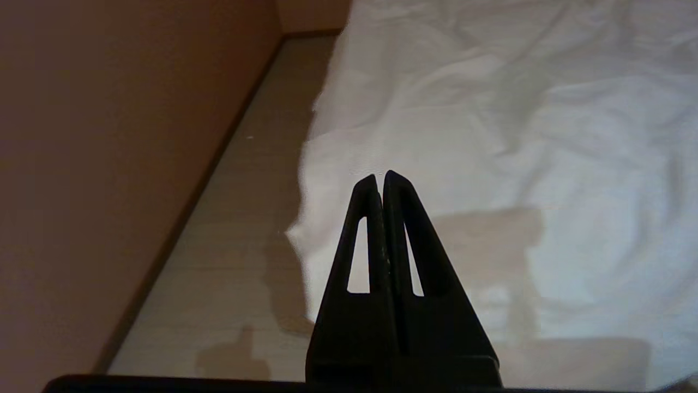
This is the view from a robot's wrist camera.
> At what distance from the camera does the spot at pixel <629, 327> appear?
15.7 inches
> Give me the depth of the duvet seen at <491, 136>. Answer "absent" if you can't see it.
17.7 inches
